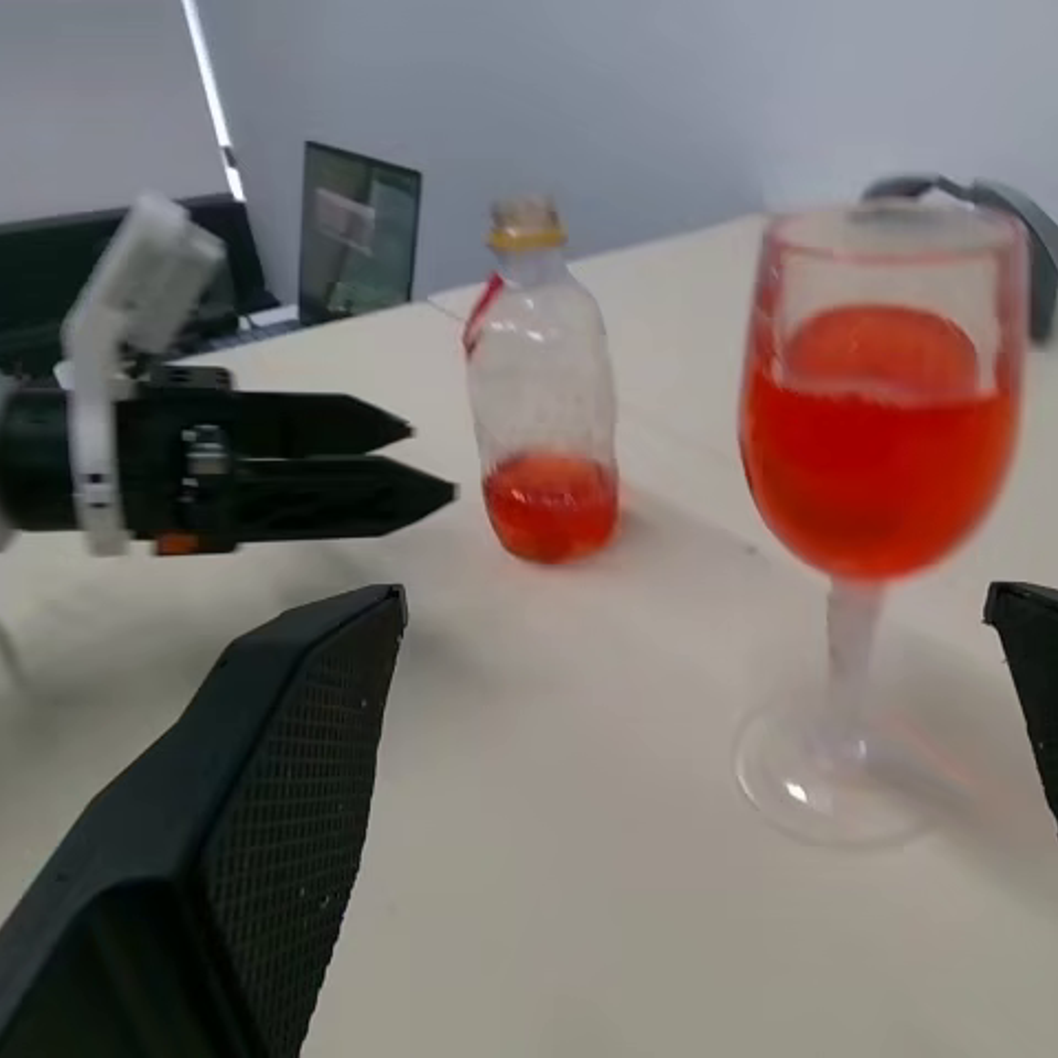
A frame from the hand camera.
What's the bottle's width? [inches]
~2.2 inches
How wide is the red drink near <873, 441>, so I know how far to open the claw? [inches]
~2.4 inches
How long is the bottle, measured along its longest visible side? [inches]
~5.7 inches
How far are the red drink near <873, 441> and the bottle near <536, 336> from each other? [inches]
~7.0 inches
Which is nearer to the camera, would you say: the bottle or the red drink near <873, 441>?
the red drink
